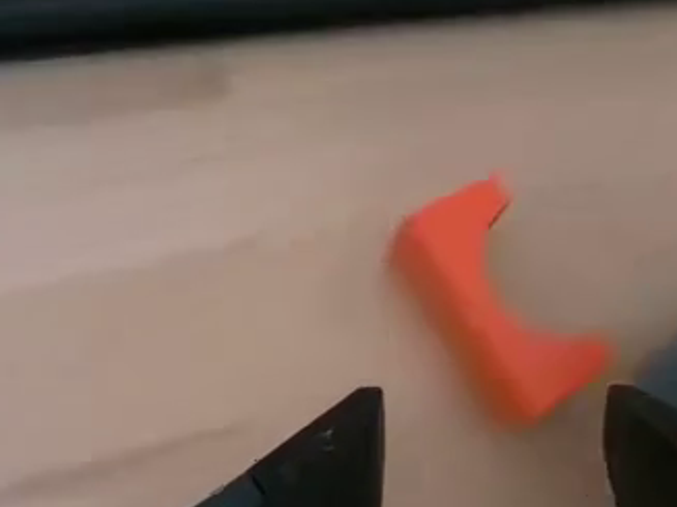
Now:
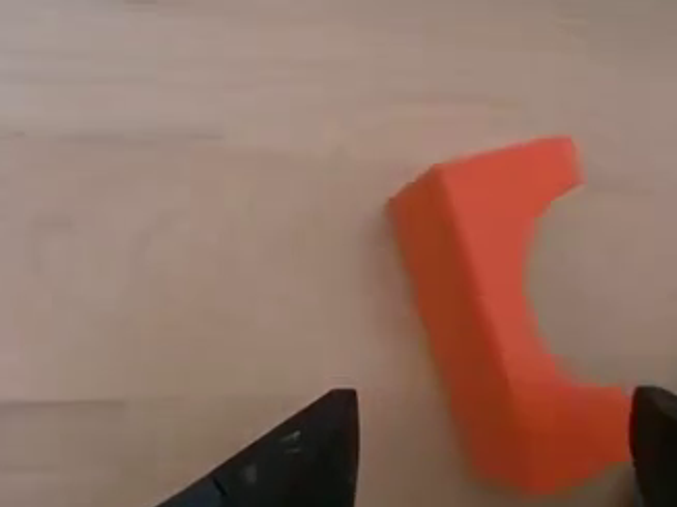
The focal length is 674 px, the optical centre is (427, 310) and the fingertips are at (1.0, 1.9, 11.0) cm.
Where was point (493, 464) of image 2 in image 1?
[500, 406]
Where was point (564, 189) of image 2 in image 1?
[499, 211]
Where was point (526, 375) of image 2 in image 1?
[504, 344]
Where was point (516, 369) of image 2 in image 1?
[497, 341]
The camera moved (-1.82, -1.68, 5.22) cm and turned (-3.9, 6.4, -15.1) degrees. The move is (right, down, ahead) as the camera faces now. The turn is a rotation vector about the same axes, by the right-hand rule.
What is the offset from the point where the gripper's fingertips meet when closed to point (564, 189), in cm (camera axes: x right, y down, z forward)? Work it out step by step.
Match in image 1: (499, 211)
Lens distortion: small
Corrected for the turn = (499, 211) rotated by (3.9, -6.4, 15.1) degrees = (454, 178)
Disparity in x = 454 - 564 = -110 px
Pixels from centre = 454 - 427 = 27 px
Depth = (focal length * move right - pixels from centre * move ahead) / disparity = (674 * (-1.82) - 27 * 5.22) / (-110) = (-1226.68 - 140.94) / (-110) = -1367.62 / (-110) = 12.4 cm
Right of the camera = (x - centre x) * depth / focal length = (564 - 427) * 12.4 / 674 = 2.5 cm
Down from the camera = (y - centre y) * depth / focal length = (189 - 310) * 12.4 / 674 = -2.2 cm
Offset = (right, down, depth) - fingertips = (2.5, -2.2, 12.4) - (1.0, 1.9, 11.0) = (1.5, -4.1, 1.4) cm
Is that point where the fingertips would close? no
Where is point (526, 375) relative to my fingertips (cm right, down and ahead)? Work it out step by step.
Match in image 1: (504, 344)
Lens distortion: small
Corrected for the turn = (504, 344) rotated by (3.9, -6.4, 15.1) degrees = (424, 307)
Disparity in x = 424 - 526 = -102 px
Pixels from centre = 424 - 427 = -3 px
Depth = (focal length * move right - pixels from centre * move ahead) / disparity = (674 * (-1.82) - (-3) * 5.22) / (-102) = (-1226.68 - (-15.66)) / (-102) = -1211.02 / (-102) = 11.9 cm
Right of the camera = (x - centre x) * depth / focal length = (526 - 427) * 11.9 / 674 = 1.7 cm
Down from the camera = (y - centre y) * depth / focal length = (375 - 310) * 11.9 / 674 = 1.1 cm
Offset = (right, down, depth) - fingertips = (1.7, 1.1, 11.9) - (1.0, 1.9, 11.0) = (0.7, -0.8, 0.9) cm
Is that point where the fingertips would close? maybe
